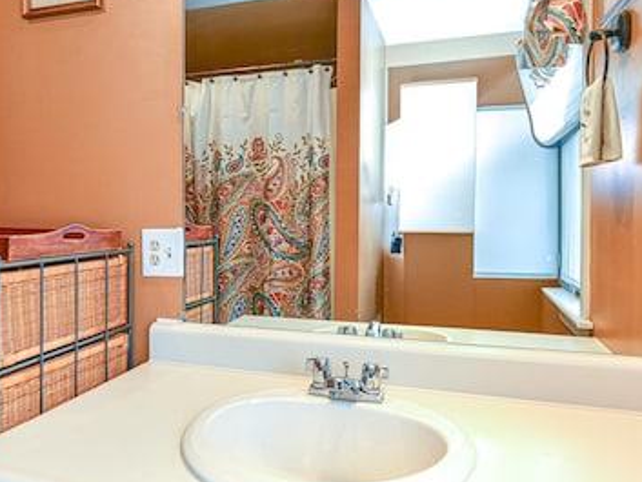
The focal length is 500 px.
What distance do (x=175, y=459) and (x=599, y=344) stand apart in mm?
819

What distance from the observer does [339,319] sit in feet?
3.89

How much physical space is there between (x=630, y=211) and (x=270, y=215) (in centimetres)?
78

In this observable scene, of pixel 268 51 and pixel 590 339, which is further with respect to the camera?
pixel 268 51

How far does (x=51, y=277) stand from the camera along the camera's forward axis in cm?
101

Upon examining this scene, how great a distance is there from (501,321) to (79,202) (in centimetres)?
110

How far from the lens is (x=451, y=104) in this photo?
107cm

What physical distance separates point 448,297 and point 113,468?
2.38 ft

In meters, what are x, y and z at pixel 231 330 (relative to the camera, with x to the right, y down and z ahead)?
(-0.21, 0.21, 1.18)

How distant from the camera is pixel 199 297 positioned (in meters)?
1.26

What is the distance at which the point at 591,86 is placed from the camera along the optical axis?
1.00 metres

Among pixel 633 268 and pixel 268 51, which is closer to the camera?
pixel 633 268

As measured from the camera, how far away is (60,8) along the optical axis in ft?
4.19

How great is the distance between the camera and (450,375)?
1040mm

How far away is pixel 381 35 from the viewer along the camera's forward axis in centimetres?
112

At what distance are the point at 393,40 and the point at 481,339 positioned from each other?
26.8 inches

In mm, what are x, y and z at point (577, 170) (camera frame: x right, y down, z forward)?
(516, -146, 1020)

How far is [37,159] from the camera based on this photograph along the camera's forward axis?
4.42ft

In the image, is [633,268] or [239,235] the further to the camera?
[239,235]

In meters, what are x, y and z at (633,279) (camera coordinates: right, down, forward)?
(0.60, 0.07, 0.98)

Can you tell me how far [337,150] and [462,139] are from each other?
0.29 metres
